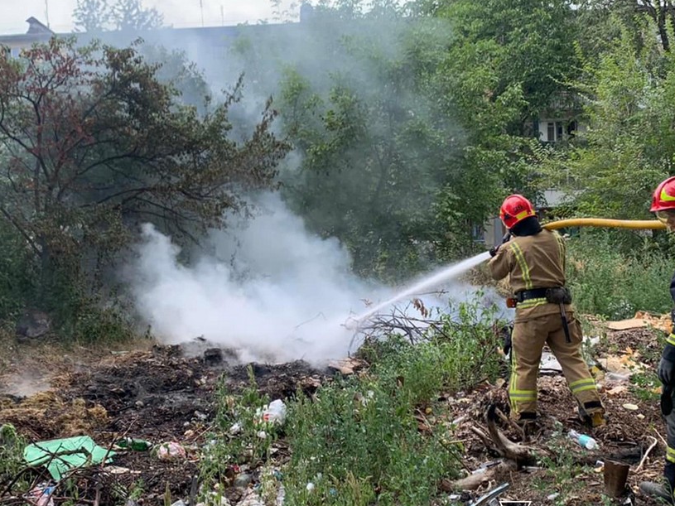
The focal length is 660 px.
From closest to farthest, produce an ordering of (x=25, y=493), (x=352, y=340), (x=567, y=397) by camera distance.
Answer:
(x=25, y=493) < (x=567, y=397) < (x=352, y=340)

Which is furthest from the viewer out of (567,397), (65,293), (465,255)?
(465,255)

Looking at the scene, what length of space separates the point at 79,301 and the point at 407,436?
6947 mm

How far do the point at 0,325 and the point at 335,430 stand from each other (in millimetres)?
6777

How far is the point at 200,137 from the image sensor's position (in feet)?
34.3

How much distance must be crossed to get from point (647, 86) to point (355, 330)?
8.04m

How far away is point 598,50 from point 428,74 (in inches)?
383

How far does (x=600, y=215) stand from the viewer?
42.3ft

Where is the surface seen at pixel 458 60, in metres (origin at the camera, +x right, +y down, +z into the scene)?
(2.66, -4.25, 14.84)

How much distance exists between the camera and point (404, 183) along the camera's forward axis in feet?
46.0

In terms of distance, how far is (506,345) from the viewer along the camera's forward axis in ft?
18.0

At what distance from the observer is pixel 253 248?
13.0m

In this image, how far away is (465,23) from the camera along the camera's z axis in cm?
2039

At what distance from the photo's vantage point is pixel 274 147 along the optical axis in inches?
448

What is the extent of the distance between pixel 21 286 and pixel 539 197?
17.3 m

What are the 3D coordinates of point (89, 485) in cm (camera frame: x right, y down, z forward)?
(-157, 147, 406)

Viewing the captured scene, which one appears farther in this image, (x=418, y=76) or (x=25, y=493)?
(x=418, y=76)

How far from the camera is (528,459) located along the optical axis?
4.27 meters

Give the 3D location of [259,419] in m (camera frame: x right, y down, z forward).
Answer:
(-0.61, 1.29, 5.08)

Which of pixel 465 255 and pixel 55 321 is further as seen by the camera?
pixel 465 255

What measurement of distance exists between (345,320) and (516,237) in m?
4.31

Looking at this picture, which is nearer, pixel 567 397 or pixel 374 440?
pixel 374 440

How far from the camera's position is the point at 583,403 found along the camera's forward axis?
4.97 m
